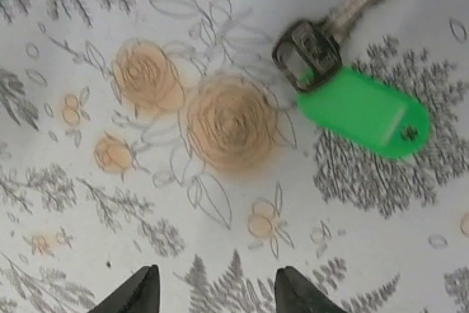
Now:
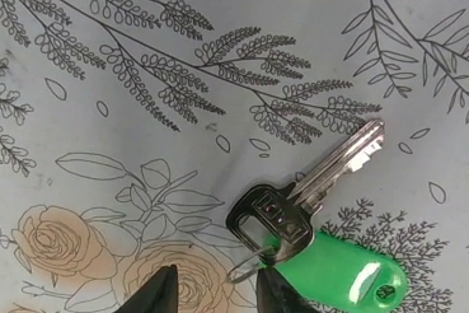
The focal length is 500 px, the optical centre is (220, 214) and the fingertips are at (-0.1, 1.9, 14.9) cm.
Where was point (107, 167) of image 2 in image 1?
[185, 5]
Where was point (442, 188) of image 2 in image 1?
[463, 26]
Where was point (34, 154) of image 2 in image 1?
out of view
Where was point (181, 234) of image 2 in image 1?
[235, 68]
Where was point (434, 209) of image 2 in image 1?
[455, 48]
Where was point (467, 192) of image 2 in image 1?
out of view
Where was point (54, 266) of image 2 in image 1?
[137, 97]
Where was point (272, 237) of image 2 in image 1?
[309, 72]
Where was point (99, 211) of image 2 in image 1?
[176, 46]
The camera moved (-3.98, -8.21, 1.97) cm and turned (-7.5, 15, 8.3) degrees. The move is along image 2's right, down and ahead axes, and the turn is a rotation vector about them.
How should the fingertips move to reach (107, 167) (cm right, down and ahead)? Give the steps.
Match in image 1: (185, 5)
Lens distortion: small
Corrected for the turn = (185, 5) rotated by (7.5, -15, -8.3) degrees = (0, -76)
Parallax in y = -76 - 167 = -243 px
Pixels from centre = -76 - 214 = -290 px
Depth = (focal length * move down - pixels from centre * move ahead) / parallax = (500 * (-8.21) - (-290) * 1.97) / (-243) = (-4105 - (-571.3)) / (-243) = -3533.7 / (-243) = 14.5 cm
Right of the camera = (x - centre x) * depth / focal length = (107 - 220) * 14.5 / 500 = -3.3 cm
Down from the camera = (y - centre y) * depth / focal length = (167 - 214) * 14.5 / 500 = -1.4 cm
Offset = (right, down, depth) - fingertips = (-3.3, -1.4, 14.5) - (-0.1, 1.9, 14.9) = (-3.2, -3.3, -0.4) cm
Would the fingertips close on that exact spot? no
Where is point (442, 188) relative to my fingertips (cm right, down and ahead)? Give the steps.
Match in image 1: (463, 26)
Lens distortion: small
Corrected for the turn = (463, 26) rotated by (7.5, -15, -8.3) degrees = (294, -58)
Parallax in y = -58 - 188 = -246 px
Pixels from centre = -58 - 214 = -272 px
Depth = (focal length * move down - pixels from centre * move ahead) / parallax = (500 * (-8.21) - (-272) * 1.97) / (-246) = (-4105 - (-535.84)) / (-246) = -3569.16 / (-246) = 14.5 cm
Right of the camera = (x - centre x) * depth / focal length = (442 - 220) * 14.5 / 500 = 6.4 cm
Down from the camera = (y - centre y) * depth / focal length = (188 - 214) * 14.5 / 500 = -0.8 cm
Offset = (right, down, depth) - fingertips = (6.4, -0.8, 14.5) - (-0.1, 1.9, 14.9) = (6.5, -2.7, -0.4) cm
Would the fingertips close on that exact spot? no
